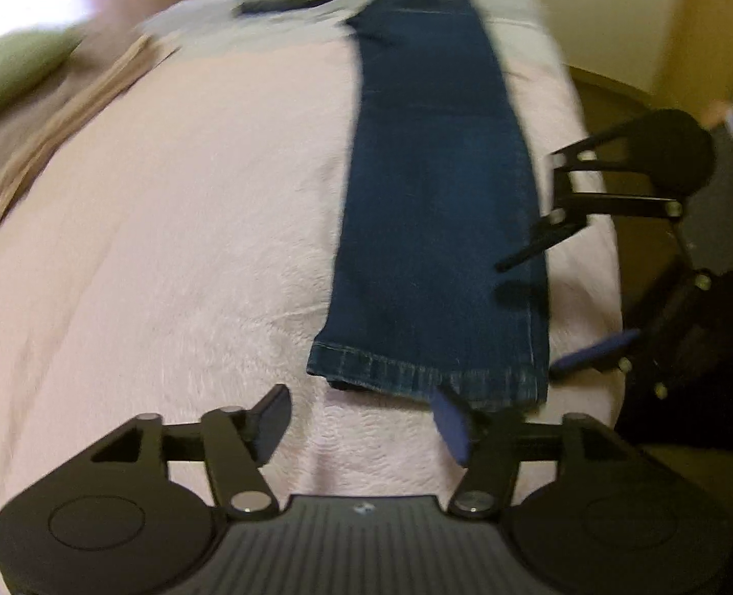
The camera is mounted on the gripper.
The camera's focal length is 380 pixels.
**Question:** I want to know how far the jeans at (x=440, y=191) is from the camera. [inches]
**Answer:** 11.8 in

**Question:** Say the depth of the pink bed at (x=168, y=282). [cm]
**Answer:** 30.3 cm

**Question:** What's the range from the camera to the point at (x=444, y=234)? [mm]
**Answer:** 274 mm

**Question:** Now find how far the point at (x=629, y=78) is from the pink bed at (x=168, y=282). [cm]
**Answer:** 240.1 cm

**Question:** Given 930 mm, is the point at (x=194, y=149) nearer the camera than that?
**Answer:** yes

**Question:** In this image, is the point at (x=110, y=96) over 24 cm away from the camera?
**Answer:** yes

